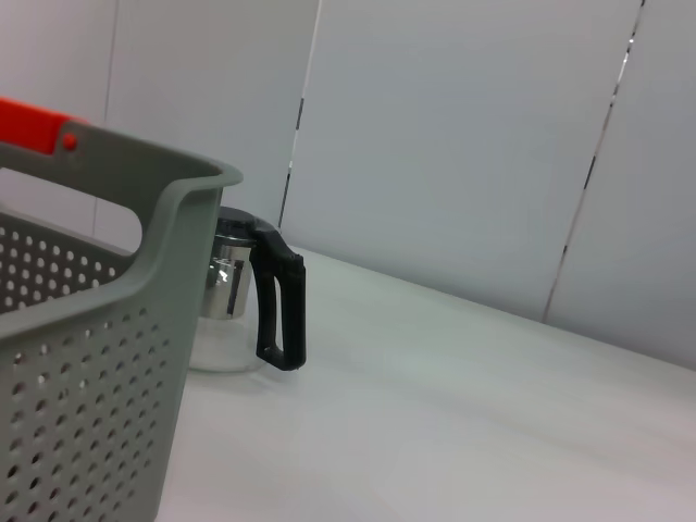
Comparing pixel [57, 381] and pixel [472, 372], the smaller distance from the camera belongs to pixel [57, 381].
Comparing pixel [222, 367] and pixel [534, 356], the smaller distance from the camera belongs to pixel [222, 367].
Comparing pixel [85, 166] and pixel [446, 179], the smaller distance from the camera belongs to pixel [85, 166].
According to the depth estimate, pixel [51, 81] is 51.4 cm from the camera.
